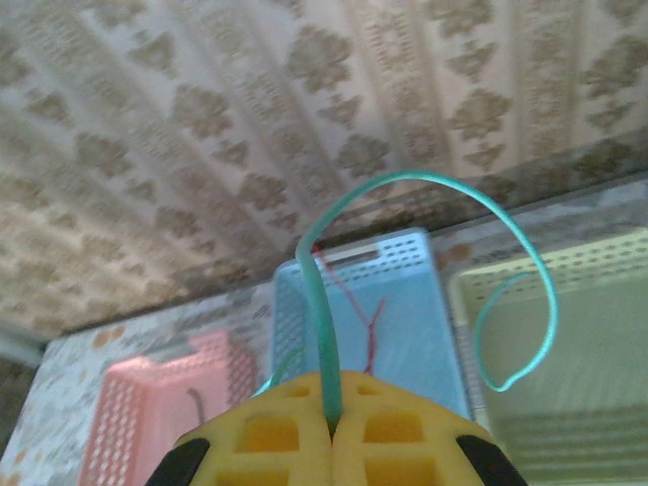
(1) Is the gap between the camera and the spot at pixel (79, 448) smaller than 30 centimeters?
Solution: No
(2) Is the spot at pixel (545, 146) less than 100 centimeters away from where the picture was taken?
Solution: Yes
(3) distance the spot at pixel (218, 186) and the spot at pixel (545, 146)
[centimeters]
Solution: 41.7
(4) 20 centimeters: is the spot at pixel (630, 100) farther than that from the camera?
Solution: Yes
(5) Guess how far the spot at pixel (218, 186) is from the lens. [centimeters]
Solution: 51.5
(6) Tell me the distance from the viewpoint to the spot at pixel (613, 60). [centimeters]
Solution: 40.2
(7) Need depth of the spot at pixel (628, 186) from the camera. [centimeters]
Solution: 49.9
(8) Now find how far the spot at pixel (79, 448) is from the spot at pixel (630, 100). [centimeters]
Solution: 89.0
